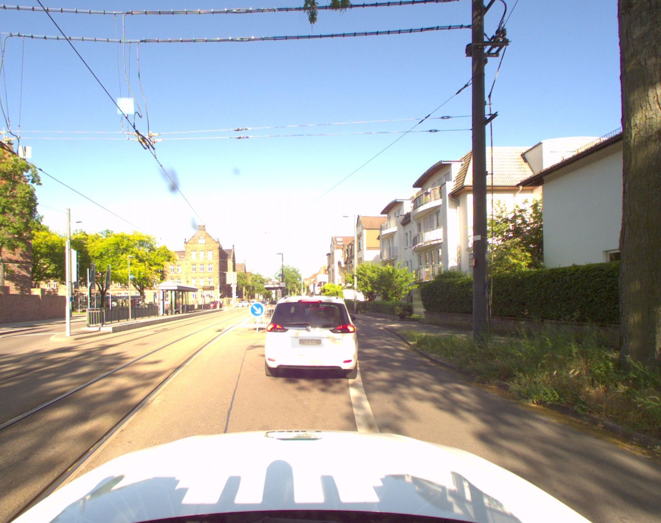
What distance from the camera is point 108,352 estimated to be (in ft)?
32.6

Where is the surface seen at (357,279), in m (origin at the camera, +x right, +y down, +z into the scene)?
(2.68, 2.01, 37.35)

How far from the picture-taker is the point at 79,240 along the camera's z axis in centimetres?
5264

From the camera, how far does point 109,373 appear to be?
708 cm

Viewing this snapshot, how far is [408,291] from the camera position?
29382 millimetres

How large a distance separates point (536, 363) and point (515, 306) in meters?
7.55

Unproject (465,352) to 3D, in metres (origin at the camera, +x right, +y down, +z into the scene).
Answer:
(2.99, 2.05, 8.10)

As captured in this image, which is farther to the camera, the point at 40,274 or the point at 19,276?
the point at 40,274

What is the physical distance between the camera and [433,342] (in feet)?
34.4

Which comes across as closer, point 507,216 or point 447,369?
point 447,369

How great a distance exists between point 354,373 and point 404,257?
30.1 metres

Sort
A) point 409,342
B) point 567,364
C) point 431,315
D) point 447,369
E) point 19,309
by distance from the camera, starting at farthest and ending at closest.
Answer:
point 19,309 → point 431,315 → point 409,342 → point 447,369 → point 567,364

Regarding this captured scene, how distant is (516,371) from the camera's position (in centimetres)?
578

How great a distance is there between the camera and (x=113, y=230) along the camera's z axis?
5544 cm

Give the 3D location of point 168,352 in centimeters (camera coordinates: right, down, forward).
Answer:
(-495, 272, 986)

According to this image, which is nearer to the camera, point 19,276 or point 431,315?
point 431,315

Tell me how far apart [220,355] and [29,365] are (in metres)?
4.83

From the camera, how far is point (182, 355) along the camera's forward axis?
9158 mm

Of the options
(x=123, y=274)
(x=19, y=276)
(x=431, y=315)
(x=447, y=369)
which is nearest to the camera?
(x=447, y=369)

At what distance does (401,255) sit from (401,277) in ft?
18.0

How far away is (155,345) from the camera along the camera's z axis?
447 inches

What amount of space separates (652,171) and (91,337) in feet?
58.6

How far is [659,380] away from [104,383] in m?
8.42
